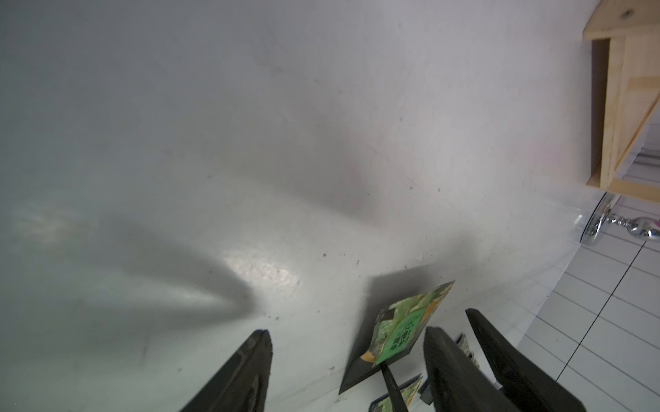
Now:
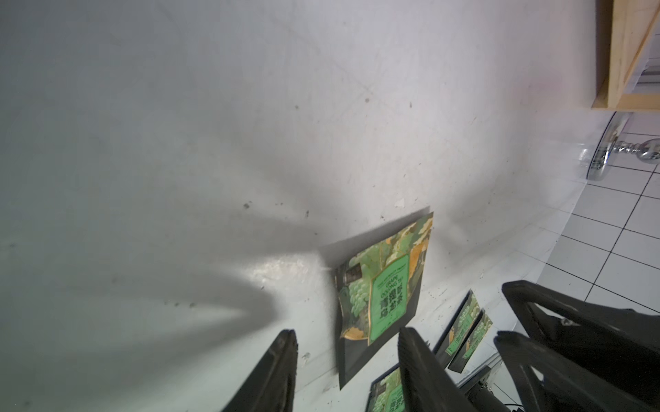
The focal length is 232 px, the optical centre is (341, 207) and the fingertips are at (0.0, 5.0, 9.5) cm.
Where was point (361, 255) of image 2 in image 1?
[398, 302]
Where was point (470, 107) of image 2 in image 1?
[481, 189]
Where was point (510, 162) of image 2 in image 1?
[510, 228]
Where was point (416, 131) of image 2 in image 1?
[439, 207]
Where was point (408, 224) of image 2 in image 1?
[426, 277]
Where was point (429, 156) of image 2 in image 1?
[446, 224]
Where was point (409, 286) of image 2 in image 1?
[415, 330]
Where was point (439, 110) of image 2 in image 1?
[458, 192]
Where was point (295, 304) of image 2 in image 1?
[334, 326]
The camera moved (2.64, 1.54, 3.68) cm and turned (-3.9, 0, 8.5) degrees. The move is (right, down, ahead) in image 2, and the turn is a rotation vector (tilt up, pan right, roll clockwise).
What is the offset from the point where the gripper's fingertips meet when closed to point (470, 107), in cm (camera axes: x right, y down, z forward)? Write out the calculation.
In image 1: (481, 189)
Lens distortion: small, but non-square pixels can throw off triangulation
Depth ≈ 13.7 cm
Right of the camera ≈ 7.6 cm
Down from the camera ≈ -5.5 cm
From the fingertips = (right, down, depth) − fingertips = (7.6, -5.5, 13.7) − (0.0, 5.0, 9.5) = (7.6, -10.5, 4.2) cm
Would the fingertips close on that exact spot? no
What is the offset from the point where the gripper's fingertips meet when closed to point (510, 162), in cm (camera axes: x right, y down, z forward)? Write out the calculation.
In image 1: (510, 228)
Lens distortion: small, but non-square pixels can throw off triangulation
Depth ≈ 20.8 cm
Right of the camera ≈ 15.2 cm
Down from the camera ≈ -3.8 cm
From the fingertips = (right, down, depth) − fingertips = (15.2, -3.8, 20.8) − (0.0, 5.0, 9.5) = (15.2, -8.8, 11.3) cm
Would the fingertips close on that exact spot? no
